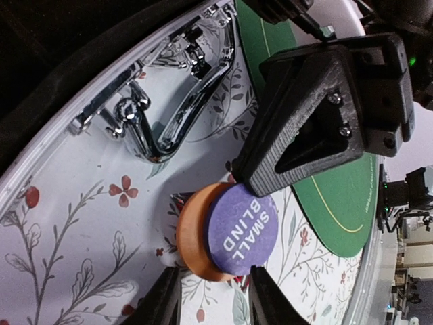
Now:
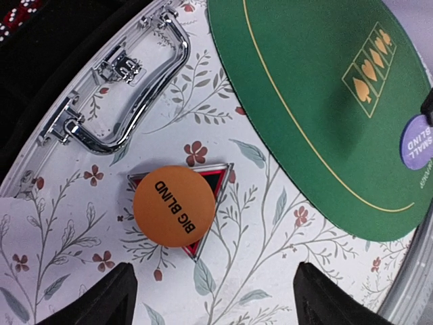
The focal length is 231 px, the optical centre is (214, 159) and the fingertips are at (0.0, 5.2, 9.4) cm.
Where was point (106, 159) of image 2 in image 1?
[142, 169]
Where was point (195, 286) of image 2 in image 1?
[233, 318]
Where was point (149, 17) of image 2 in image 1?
[219, 7]
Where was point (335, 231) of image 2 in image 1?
[322, 249]
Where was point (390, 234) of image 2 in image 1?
[350, 251]
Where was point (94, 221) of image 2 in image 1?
[124, 258]
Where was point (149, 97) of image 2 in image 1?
[206, 97]
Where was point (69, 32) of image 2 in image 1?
out of view
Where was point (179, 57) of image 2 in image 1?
[224, 62]
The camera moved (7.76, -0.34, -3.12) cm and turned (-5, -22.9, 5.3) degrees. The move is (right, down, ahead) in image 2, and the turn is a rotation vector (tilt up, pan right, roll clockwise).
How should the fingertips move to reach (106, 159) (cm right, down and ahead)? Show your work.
In image 1: (142, 169)
Lens distortion: small
Without the rotation = (142, 169) rotated by (5, 22.9, -5.3) degrees = (237, 151)
Parallax in x = 237 - 106 = 131 px
Pixels from centre = 237 - 214 = 23 px
Depth = (focal length × move right - pixels from centre × move ahead) / parallax = (231 × 7.76 - 23 × (-3.12)) / 131 = (1792.56 - (-71.76)) / 131 = 1864.32 / 131 = 14.2 cm
Right of the camera ≈ -7.2 cm
Down from the camera ≈ 0.0 cm
From the fingertips = (right, down, depth) - fingertips = (-7.2, 0.0, 14.2) - (0.0, 5.2, 9.4) = (-7.2, -5.2, 4.8) cm
Would closing now pinch that exact spot? no
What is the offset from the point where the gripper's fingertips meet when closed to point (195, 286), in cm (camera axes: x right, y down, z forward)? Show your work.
In image 1: (233, 318)
Lens distortion: large, but it mostly cancels out here
Without the rotation = (233, 318) rotated by (5, 22.9, -5.3) degrees = (346, 301)
Parallax in x = 346 - 195 = 151 px
Pixels from centre = 346 - 214 = 132 px
Depth = (focal length × move right - pixels from centre × move ahead) / parallax = (231 × 7.76 - 132 × (-3.12)) / 151 = (1792.56 - (-411.84)) / 151 = 2204.4 / 151 = 14.6 cm
Right of the camera ≈ -1.4 cm
Down from the camera ≈ 8.9 cm
From the fingertips = (right, down, depth) - fingertips = (-1.4, 8.9, 14.6) - (0.0, 5.2, 9.4) = (-1.4, 3.7, 5.2) cm
Would closing now pinch that exact spot? no
